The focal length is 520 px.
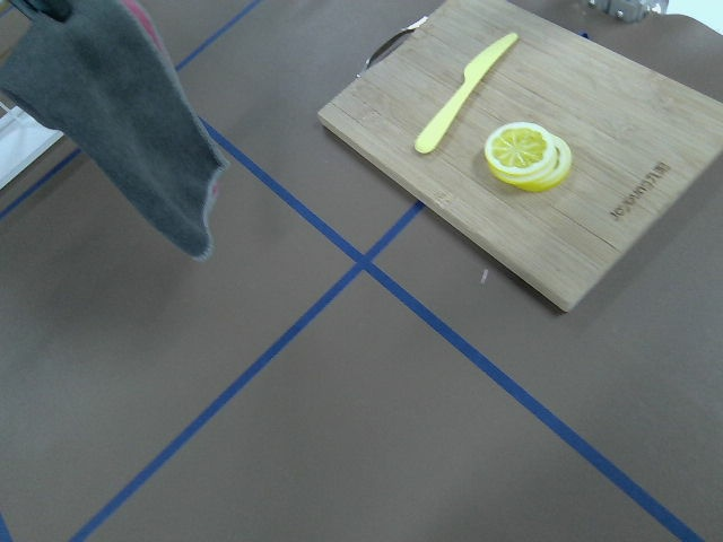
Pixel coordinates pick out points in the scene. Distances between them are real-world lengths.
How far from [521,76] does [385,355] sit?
0.31 metres

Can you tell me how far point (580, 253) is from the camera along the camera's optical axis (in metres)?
0.43

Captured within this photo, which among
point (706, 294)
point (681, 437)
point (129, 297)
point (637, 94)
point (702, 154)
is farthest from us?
point (129, 297)

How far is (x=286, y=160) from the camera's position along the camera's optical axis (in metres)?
0.57

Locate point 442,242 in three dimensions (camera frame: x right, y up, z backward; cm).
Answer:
(7.3, 2.5, -48.1)

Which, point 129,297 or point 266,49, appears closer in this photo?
point 129,297

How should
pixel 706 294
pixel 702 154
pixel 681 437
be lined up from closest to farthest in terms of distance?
pixel 681 437
pixel 706 294
pixel 702 154

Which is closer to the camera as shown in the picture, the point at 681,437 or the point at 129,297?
the point at 681,437

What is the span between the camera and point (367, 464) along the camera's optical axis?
0.41 meters

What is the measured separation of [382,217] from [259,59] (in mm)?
296

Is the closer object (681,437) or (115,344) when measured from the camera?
(681,437)

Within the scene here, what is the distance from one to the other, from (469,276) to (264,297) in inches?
7.58

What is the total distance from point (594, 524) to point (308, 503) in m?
0.21

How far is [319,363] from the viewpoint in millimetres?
457

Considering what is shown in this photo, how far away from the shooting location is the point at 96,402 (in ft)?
1.61

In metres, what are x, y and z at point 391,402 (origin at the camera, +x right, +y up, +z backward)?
(0.023, -0.109, -0.428)

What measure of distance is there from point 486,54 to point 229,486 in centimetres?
48.0

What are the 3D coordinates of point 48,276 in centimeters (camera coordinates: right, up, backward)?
(-34.7, -0.8, -57.5)

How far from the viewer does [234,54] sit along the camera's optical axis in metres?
0.67

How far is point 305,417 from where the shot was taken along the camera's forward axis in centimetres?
43.9

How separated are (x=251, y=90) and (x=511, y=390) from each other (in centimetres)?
45.6

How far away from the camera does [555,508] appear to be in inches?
14.51

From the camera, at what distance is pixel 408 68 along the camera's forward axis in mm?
565
